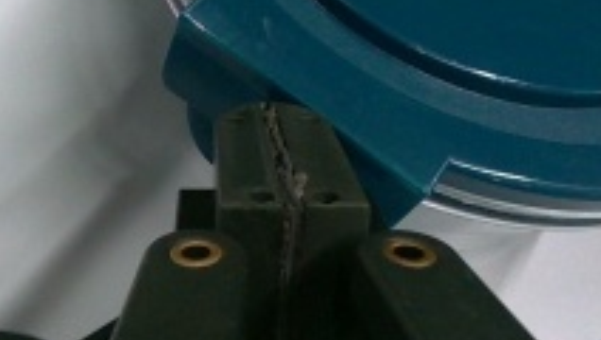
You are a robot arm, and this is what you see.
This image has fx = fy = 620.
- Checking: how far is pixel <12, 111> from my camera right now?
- 156 millimetres
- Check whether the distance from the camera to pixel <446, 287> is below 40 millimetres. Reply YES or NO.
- NO
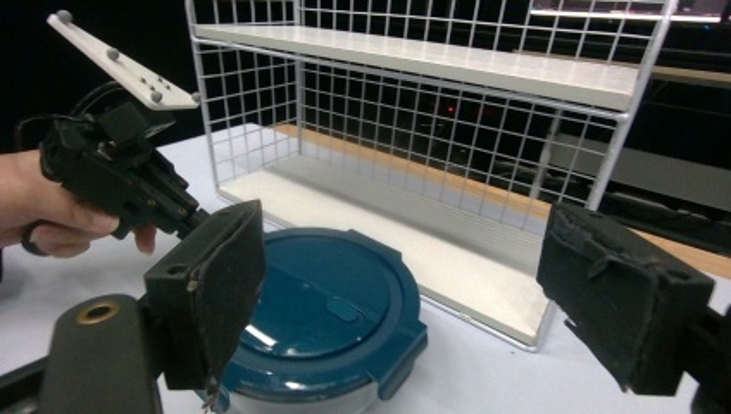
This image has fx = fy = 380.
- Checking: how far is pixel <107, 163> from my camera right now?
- 248 millimetres
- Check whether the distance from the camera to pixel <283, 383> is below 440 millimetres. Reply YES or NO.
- YES
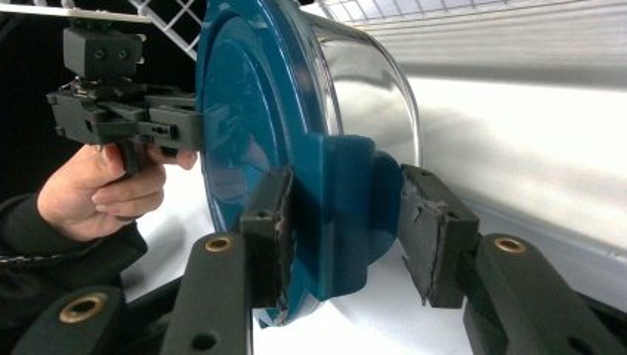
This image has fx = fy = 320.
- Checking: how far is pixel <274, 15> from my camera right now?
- 92 millimetres
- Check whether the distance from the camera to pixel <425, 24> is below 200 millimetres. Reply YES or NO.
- NO
